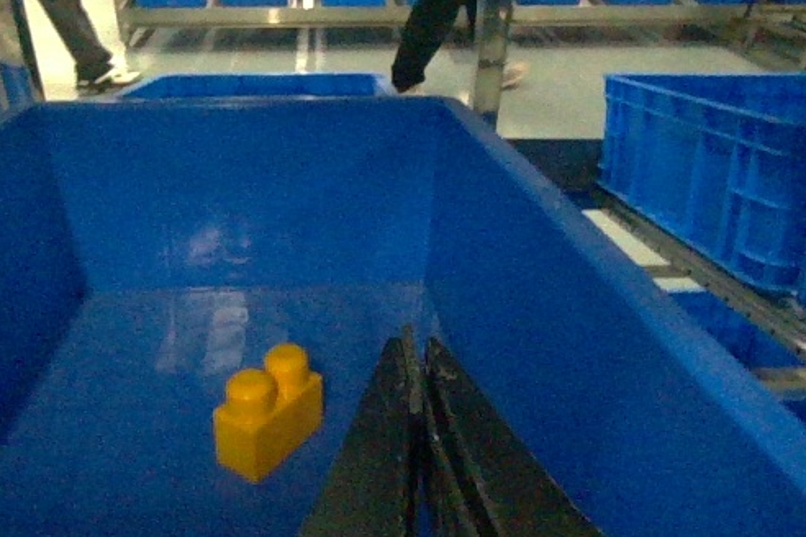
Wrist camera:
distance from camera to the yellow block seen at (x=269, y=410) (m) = 0.372
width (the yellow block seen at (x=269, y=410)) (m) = 0.074
